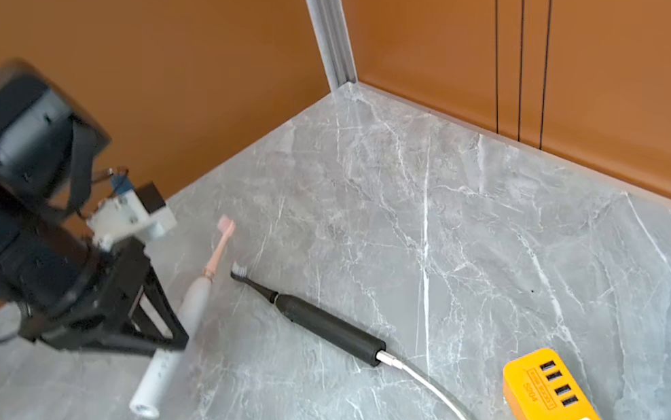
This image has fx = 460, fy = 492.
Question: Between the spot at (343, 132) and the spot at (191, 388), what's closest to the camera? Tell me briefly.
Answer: The spot at (191, 388) sits closer.

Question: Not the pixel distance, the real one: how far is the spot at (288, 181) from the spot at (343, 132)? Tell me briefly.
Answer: It comes to 12.5 centimetres.

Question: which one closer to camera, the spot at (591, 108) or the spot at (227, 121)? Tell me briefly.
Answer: Going with the spot at (591, 108).

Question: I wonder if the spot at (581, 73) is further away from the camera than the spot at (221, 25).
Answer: no

